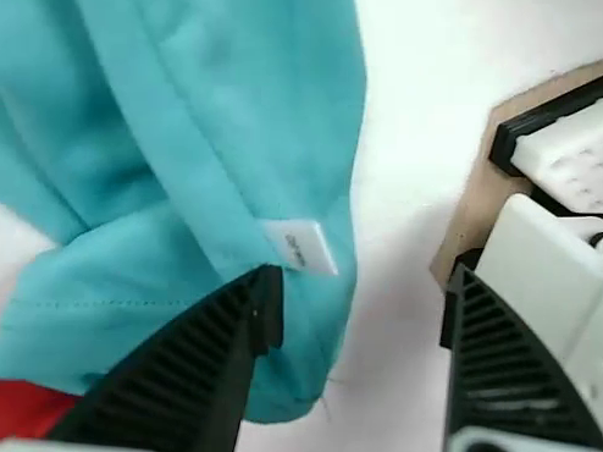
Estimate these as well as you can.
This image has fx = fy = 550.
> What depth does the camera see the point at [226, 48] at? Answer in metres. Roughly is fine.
0.15 metres.
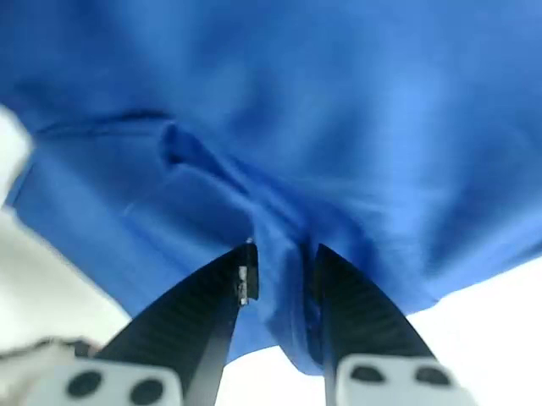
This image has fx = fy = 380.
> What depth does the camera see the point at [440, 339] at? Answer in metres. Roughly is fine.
0.15 metres.
